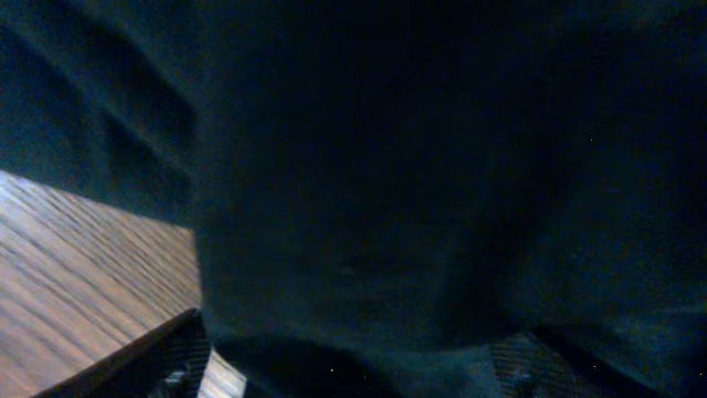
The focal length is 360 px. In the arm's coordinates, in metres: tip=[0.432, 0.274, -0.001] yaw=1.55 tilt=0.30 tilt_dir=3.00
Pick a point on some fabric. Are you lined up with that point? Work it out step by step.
Fabric: pixel (423, 160)
Spot straight below the gripper: (348, 314)
Error right in the picture ≈ 0.018 m
Error up in the picture ≈ 0.045 m
Picture right, in the arm's axes = (cos(yaw), sin(yaw)) = (cos(1.55), sin(1.55)) = (0.021, 1.000)
Picture up, in the arm's axes = (-sin(yaw), cos(yaw)) = (-1.000, 0.021)
Move = error right × picture right + error up × picture up = 0.018 × (0.021, 1.000) + 0.045 × (-1.000, 0.021) = (-0.045, 0.019) m
New position = tip + move = (0.432, 0.274) + (-0.045, 0.019) = (0.387, 0.293) m
Distance to move = √((-0.045)² + 0.019²) = 0.049 m
Lined up (within 0.02 m)? 0.049 ≥ 0.02, so no
